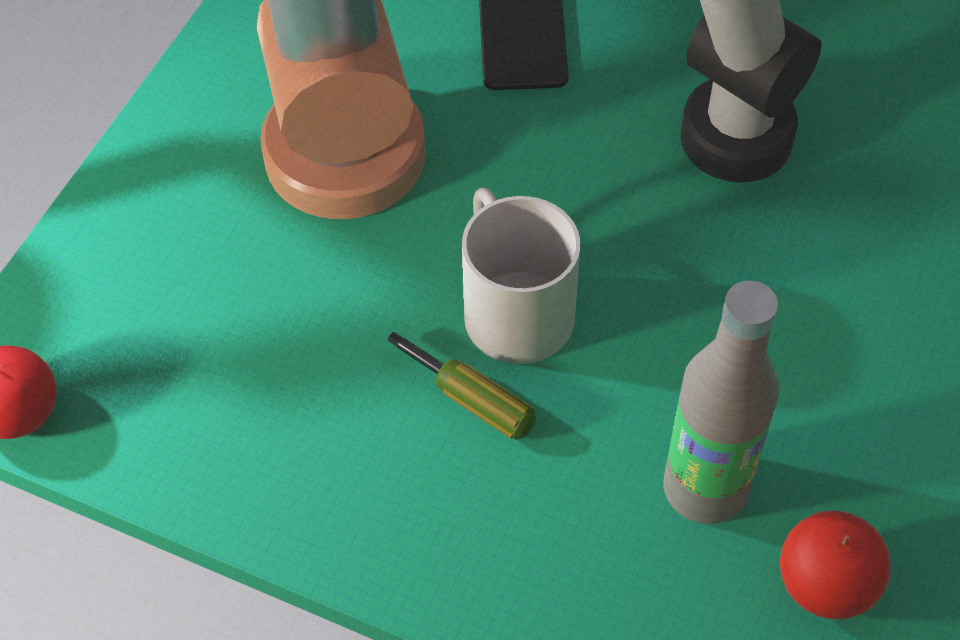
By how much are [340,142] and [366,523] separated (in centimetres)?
28.5

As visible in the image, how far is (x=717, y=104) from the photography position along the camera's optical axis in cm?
119.5

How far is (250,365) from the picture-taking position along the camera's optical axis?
1139 millimetres

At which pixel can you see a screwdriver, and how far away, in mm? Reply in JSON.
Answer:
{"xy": [475, 392], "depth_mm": 1096}

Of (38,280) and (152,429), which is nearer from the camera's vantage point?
(152,429)

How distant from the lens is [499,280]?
117.4 centimetres

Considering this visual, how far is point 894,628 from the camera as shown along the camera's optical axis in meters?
1.023

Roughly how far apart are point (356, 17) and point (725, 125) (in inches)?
12.26

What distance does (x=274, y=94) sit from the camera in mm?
1132

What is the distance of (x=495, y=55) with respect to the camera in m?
1.294

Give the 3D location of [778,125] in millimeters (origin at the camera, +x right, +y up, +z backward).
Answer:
(235, 153, -1215)

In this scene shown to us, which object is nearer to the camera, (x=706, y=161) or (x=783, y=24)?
(x=783, y=24)

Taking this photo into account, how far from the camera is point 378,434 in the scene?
3.631 feet

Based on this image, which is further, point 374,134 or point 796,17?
point 796,17

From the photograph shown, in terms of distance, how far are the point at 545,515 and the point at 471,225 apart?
0.689 ft

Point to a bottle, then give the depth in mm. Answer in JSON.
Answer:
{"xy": [724, 411], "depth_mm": 944}

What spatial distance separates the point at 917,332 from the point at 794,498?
0.174 meters

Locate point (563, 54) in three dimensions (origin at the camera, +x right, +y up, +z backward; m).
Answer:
(0.070, 0.223, -1.294)

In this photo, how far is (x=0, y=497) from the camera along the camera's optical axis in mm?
1901
